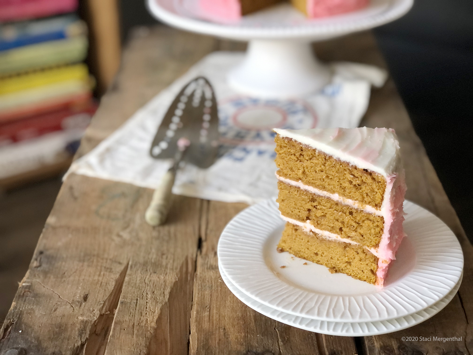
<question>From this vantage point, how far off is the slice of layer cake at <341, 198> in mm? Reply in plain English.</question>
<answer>The depth at the slice of layer cake at <341, 198> is 638 millimetres.</answer>
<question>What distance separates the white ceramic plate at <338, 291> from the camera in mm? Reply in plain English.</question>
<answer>The range from the camera to the white ceramic plate at <338, 291> is 623 millimetres.</answer>
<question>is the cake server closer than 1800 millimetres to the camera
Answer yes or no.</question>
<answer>Yes</answer>
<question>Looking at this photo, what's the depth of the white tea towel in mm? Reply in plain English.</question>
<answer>The white tea towel is at a depth of 923 millimetres.</answer>
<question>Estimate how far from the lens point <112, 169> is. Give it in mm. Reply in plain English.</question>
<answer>The depth of point <112, 169> is 843 millimetres.</answer>
